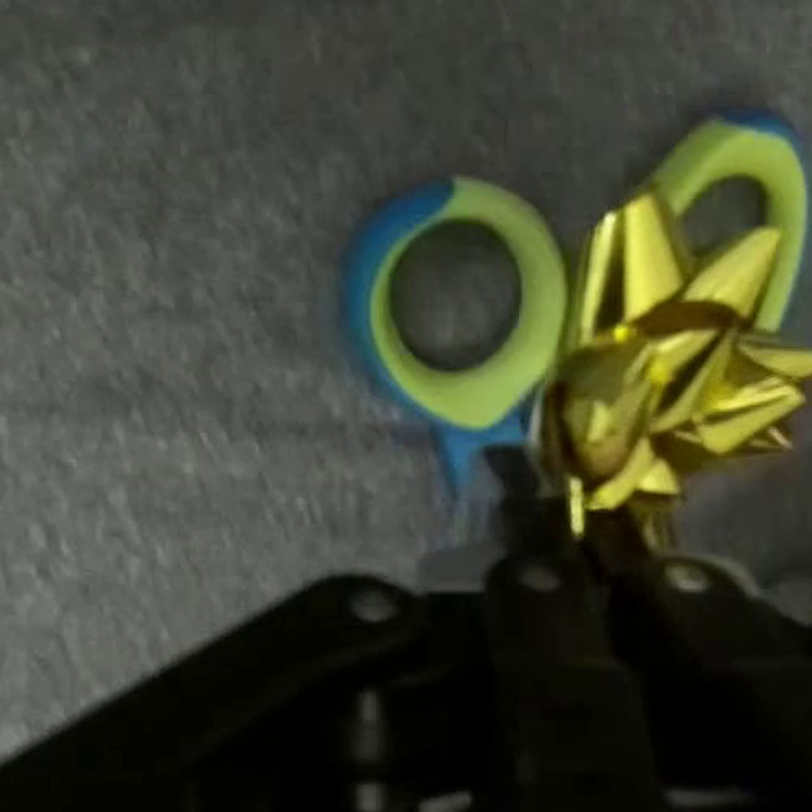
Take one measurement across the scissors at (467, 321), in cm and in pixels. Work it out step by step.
True size ~ 4.2 cm
Endpoints: (378, 383), (562, 257)
Apparent size = sqrt((562 - 378)**2 + (383 - 257)**2) = 223 px
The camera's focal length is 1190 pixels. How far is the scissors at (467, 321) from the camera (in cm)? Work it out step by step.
Depth = focal length * true size / apparent size = 1190 * 4.2 / 223 = 22.4 cm
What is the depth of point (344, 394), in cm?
24.0
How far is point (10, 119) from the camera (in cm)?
20.5
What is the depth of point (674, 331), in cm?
15.2
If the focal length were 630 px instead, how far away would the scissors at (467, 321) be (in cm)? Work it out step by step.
Depth = focal length * true size / apparent size = 630 * 4.2 / 223 = 11.9 cm
